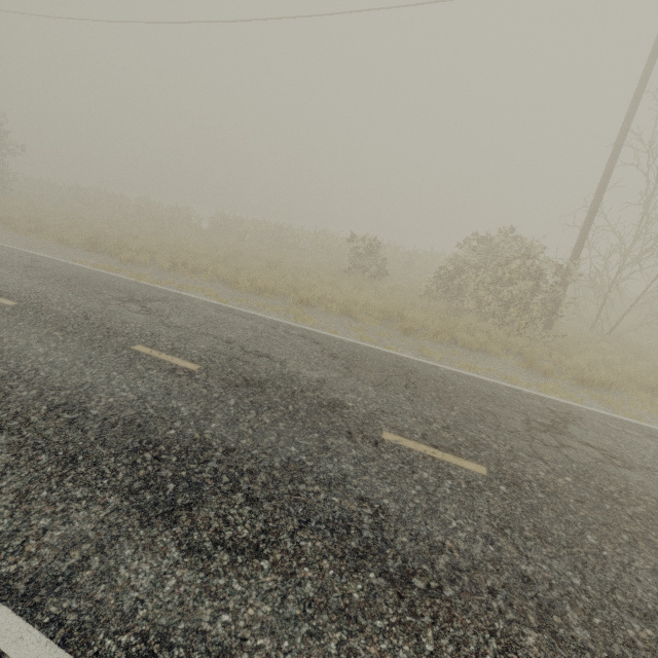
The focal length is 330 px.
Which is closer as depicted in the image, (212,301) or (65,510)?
(65,510)

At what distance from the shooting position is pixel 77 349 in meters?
6.02

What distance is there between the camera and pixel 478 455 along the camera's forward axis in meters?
4.93

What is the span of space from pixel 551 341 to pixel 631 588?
9.89 m

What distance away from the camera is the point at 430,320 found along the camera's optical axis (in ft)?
36.3

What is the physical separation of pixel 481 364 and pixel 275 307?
21.2 ft

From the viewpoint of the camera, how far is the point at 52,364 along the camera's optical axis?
17.9ft

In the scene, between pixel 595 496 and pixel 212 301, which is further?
pixel 212 301

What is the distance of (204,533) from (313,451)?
1629mm

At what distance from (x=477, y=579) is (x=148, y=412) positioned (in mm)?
4491

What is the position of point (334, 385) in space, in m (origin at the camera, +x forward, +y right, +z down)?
(6.23, 0.11, 1.06)

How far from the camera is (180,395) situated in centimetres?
520

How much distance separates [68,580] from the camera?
276cm

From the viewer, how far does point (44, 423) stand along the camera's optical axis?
4281 millimetres

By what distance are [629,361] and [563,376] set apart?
4044mm

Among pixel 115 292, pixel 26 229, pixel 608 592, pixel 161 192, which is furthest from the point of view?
pixel 161 192

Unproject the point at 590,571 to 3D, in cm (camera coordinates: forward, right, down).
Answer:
(347, 276, 255)

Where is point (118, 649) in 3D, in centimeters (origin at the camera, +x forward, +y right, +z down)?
(242, -155, 236)

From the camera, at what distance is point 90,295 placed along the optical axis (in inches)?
339

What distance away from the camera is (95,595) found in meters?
2.69

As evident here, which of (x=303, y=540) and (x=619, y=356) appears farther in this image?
(x=619, y=356)

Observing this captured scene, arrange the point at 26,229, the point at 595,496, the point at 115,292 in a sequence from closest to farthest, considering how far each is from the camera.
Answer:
the point at 595,496, the point at 115,292, the point at 26,229

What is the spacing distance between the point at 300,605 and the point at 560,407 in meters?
6.66
